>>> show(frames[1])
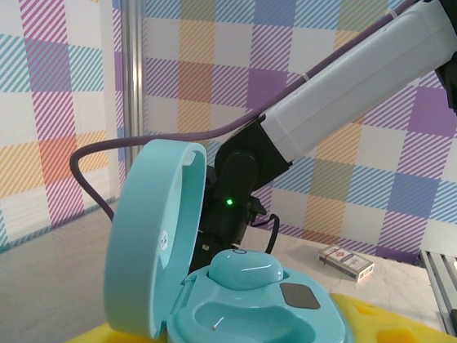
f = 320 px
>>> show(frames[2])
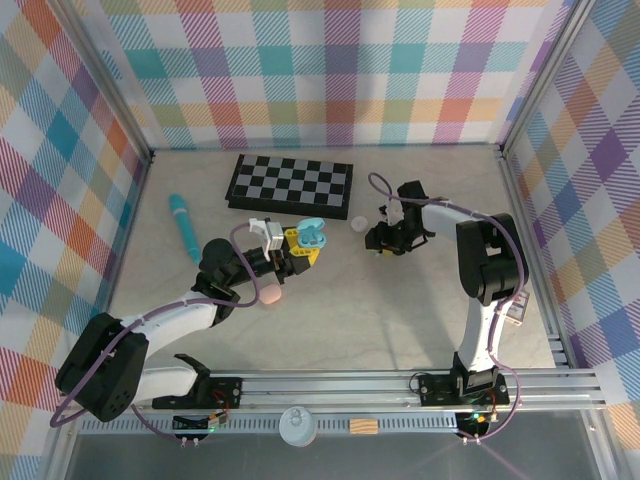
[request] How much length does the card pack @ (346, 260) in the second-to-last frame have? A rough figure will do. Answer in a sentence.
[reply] The overall length of the card pack @ (346, 260) in the second-to-last frame works out to 89 mm.
